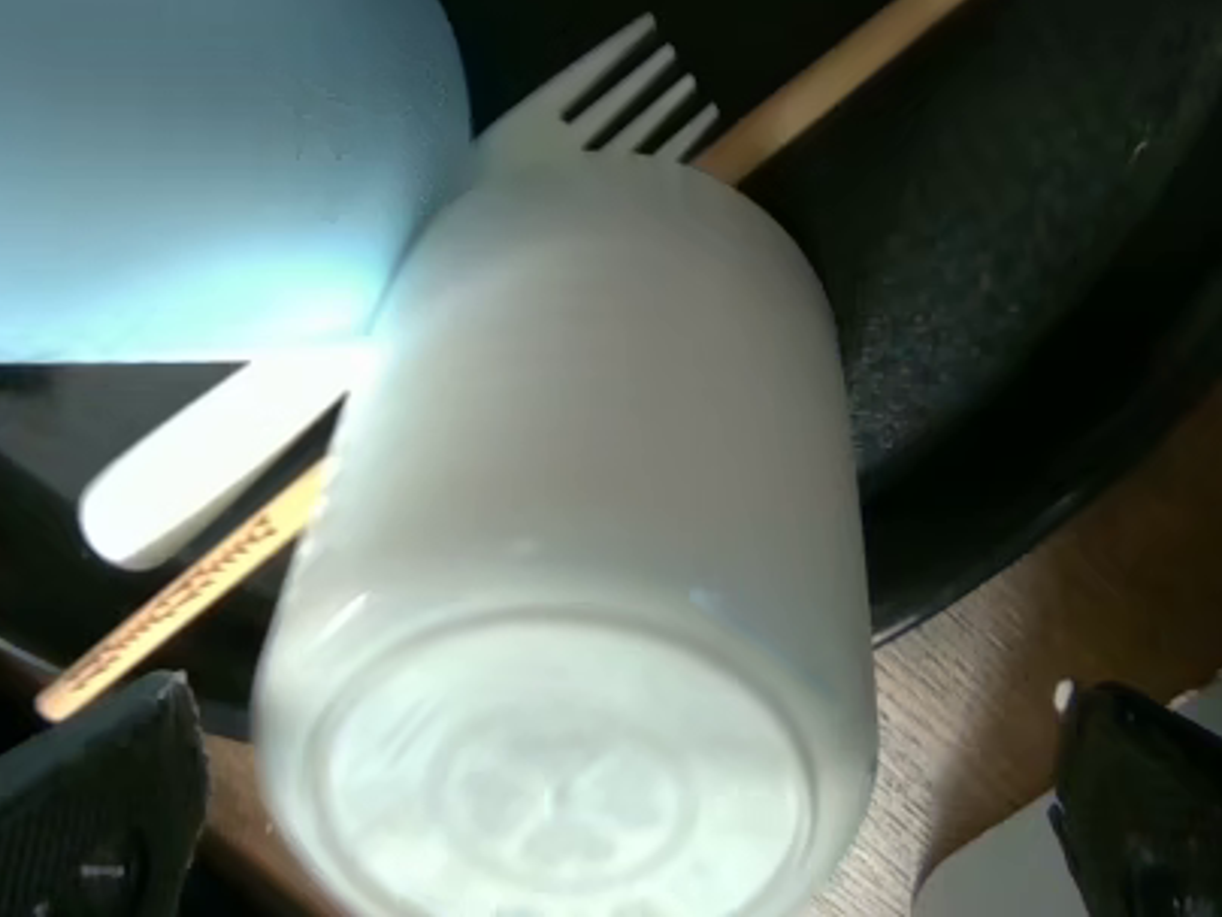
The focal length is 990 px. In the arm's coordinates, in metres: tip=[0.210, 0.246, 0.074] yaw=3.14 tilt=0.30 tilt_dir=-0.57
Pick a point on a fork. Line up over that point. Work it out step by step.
Fork: pixel (279, 434)
Going straight down, the gripper lands at: (630, 731)
Error right in the image ≈ -0.091 m
Error up in the image ≈ -0.004 m
Image right, in the arm's axes = (cos(yaw), sin(yaw)) = (cos(3.14), sin(3.14)) = (-1.000, 0.002)
Image up, in the arm's axes = (-sin(yaw), cos(yaw)) = (-0.002, -1.000)
Move = error right * image right + error up * image up = -0.091 * (-1.000, 0.002) + (-0.004) * (-0.002, -1.000) = (0.091, 0.004) m
New position = tip + move = (0.210, 0.246) + (0.091, 0.004) = (0.301, 0.250) m
Length of the move = sqrt(0.091^2 + 0.004^2) = 0.091 m
Lined up before the move (within 0.02 m)? 0.091 >= 0.02, so no
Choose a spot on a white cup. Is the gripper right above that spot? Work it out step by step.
White cup: pixel (585, 525)
Going straight down, the gripper lands at: (630, 731)
Error right in the image ≈ -0.003 m
Error up in the image ≈ 0.023 m
Image right, in the arm's axes = (cos(yaw), sin(yaw)) = (cos(3.14), sin(3.14)) = (-1.000, 0.002)
Image up, in the arm's axes = (-sin(yaw), cos(yaw)) = (-0.002, -1.000)
Move = error right * image right + error up * image up = -0.003 * (-1.000, 0.002) + 0.023 * (-0.002, -1.000) = (0.003, -0.023) m
New position = tip + move = (0.210, 0.246) + (0.003, -0.023) = (0.213, 0.223) m
Length of the move = sqrt(0.003^2 + (-0.023)^2) = 0.023 m
Lined up (within 0.02 m)? 0.023 >= 0.02, so no
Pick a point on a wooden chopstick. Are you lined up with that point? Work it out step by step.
Wooden chopstick: pixel (884, 37)
Going straight down, the gripper lands at: (630, 731)
Error right in the image ≈ 0.018 m
Error up in the image ≈ 0.068 m
Image right, in the arm's axes = (cos(yaw), sin(yaw)) = (cos(3.14), sin(3.14)) = (-1.000, 0.002)
Image up, in the arm's axes = (-sin(yaw), cos(yaw)) = (-0.002, -1.000)
Move = error right * image right + error up * image up = 0.018 * (-1.000, 0.002) + 0.068 * (-0.002, -1.000) = (-0.018, -0.068) m
New position = tip + move = (0.210, 0.246) + (-0.018, -0.068) = (0.192, 0.178) m
Length of the move = sqrt((-0.018)^2 + (-0.068)^2) = 0.070 m
Lined up (within 0.02 m)? 0.070 >= 0.02, so no
